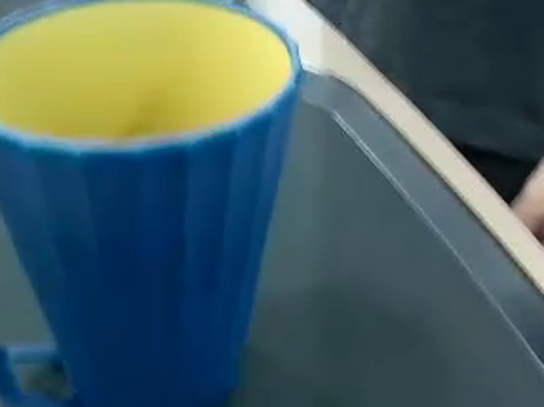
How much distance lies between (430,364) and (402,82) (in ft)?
0.759

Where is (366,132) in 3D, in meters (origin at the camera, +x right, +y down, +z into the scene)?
(0.049, -0.037, 0.354)

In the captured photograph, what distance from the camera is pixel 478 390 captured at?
24.1 centimetres

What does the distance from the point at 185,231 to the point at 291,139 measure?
20.1cm

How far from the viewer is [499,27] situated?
0.379 meters

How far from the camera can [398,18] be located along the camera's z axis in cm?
41.7

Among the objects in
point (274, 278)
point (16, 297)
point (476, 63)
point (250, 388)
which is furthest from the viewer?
point (476, 63)

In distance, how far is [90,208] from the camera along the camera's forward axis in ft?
0.462

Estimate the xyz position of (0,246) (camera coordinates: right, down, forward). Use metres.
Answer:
(-0.113, 0.016, 0.273)

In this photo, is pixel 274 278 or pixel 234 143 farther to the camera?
pixel 274 278

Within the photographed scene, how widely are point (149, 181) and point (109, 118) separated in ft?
0.211

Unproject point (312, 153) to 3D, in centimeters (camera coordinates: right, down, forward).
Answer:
(2.0, -2.5, 34.1)

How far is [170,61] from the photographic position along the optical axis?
19.1 cm

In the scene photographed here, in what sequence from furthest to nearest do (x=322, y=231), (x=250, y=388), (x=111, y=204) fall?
(x=322, y=231) → (x=250, y=388) → (x=111, y=204)

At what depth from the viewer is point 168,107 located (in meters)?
0.197

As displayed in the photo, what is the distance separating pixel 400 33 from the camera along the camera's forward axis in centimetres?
41.9

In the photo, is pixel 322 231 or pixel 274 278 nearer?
pixel 274 278

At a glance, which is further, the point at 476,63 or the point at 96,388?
the point at 476,63

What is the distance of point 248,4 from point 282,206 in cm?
22.5

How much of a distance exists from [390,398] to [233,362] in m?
0.062

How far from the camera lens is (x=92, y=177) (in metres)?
0.135

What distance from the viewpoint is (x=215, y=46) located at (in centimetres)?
18.6

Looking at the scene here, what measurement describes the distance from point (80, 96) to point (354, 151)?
0.183m
